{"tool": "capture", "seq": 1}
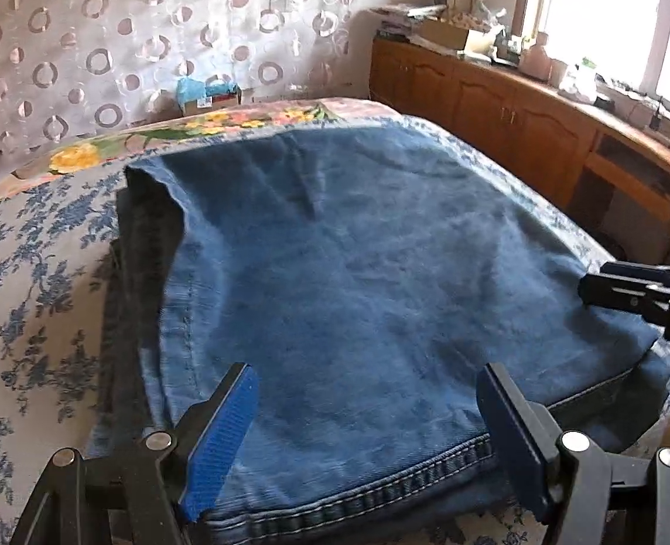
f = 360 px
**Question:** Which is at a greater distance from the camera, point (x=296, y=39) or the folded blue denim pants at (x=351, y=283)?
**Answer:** point (x=296, y=39)

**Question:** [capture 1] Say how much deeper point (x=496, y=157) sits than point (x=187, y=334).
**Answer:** about 1.250m

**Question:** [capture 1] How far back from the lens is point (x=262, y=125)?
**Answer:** about 1.126m

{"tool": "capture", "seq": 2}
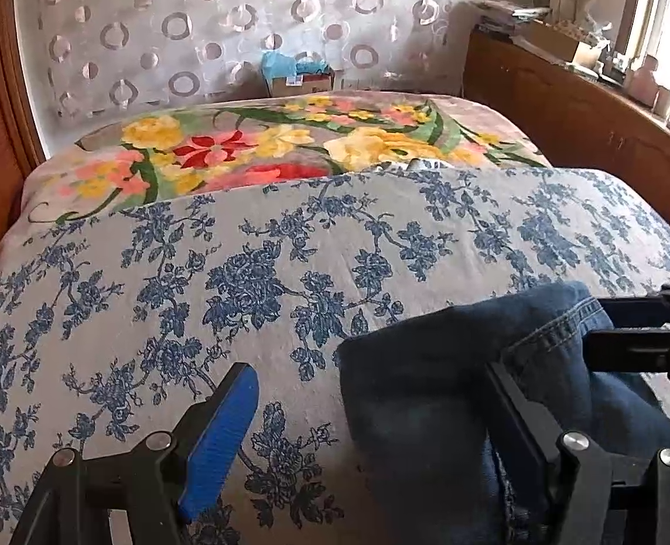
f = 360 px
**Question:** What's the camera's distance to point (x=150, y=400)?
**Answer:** about 0.156m

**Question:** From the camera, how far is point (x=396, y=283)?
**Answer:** about 0.213m

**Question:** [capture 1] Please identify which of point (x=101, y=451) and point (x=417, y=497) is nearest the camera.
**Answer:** point (x=417, y=497)

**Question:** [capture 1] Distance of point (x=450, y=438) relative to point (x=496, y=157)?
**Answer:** about 1.540m

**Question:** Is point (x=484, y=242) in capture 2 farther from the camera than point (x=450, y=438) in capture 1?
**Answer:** yes

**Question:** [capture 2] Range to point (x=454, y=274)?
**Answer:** about 0.219m

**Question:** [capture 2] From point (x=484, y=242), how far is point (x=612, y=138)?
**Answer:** about 1.374m

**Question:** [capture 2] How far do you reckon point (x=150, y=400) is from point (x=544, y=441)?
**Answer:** about 0.168m

